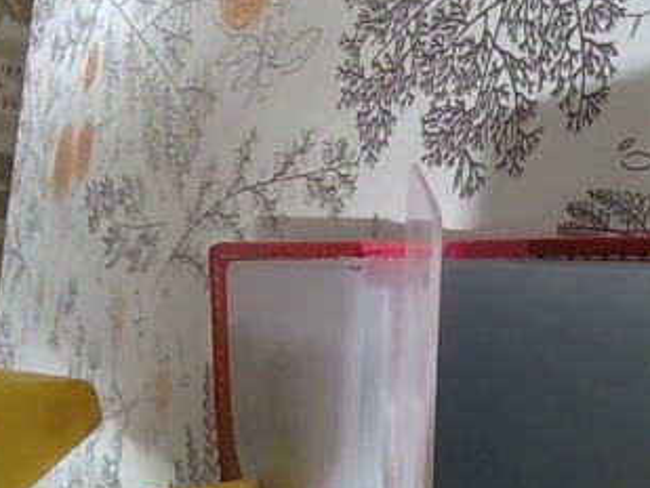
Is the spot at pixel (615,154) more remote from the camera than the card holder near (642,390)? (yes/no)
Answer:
yes
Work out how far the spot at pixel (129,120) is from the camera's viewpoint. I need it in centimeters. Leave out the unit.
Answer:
32.4
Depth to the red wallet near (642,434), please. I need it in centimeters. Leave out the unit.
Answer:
8.4
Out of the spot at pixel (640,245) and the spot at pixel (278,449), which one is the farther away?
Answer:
spot at pixel (278,449)
